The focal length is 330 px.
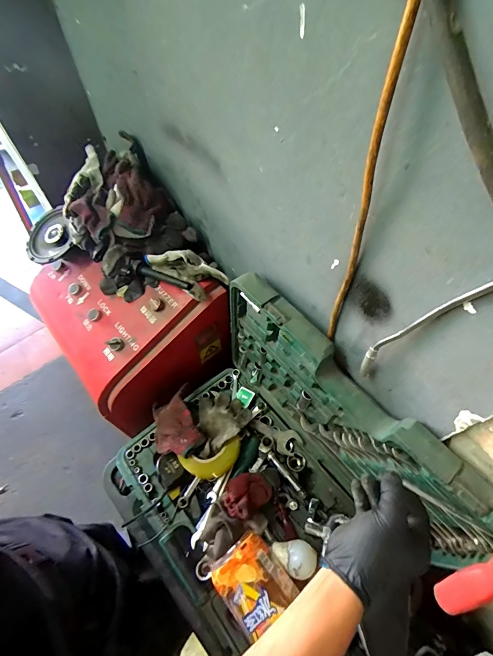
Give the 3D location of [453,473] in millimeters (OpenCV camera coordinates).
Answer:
(247, 174, 389)

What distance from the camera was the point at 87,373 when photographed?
76.6 cm

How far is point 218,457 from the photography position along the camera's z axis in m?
0.67

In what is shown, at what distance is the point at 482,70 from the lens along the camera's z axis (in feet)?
0.65

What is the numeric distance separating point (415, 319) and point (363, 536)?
0.832 ft

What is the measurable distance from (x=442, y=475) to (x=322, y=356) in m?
0.20

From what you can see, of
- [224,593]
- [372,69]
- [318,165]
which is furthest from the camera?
[224,593]

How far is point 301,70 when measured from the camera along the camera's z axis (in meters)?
0.30

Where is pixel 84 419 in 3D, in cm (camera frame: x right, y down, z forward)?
(-85.1, 48.1, 171.6)

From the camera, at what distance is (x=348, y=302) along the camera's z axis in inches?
17.08

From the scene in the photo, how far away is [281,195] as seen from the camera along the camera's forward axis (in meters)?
0.43

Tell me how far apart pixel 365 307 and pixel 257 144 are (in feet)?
0.82

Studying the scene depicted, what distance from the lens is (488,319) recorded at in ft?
0.93

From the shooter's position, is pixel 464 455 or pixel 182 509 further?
pixel 182 509

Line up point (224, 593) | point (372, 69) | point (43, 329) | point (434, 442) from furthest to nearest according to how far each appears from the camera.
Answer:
point (43, 329)
point (224, 593)
point (434, 442)
point (372, 69)

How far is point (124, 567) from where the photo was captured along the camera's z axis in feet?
1.89

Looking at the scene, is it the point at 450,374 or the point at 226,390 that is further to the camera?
the point at 226,390

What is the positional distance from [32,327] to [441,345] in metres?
2.49

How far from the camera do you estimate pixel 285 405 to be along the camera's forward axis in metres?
0.77

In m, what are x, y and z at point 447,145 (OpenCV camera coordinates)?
(0.147, -0.134, 0.238)

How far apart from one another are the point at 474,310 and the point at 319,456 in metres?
0.53

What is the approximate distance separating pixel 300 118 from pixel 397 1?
0.13 meters

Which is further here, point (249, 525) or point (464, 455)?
point (249, 525)
